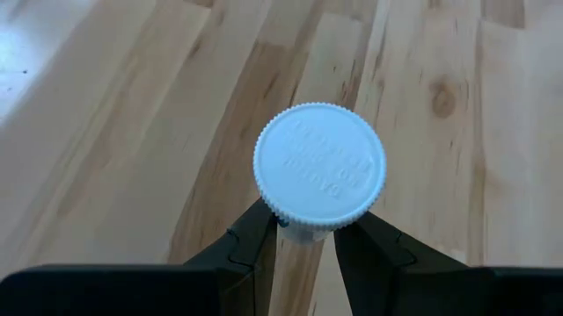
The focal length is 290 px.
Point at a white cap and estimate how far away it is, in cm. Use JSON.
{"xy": [319, 154], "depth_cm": 6.7}
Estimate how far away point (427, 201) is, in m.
0.186
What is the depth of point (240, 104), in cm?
20.3
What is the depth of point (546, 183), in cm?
19.7
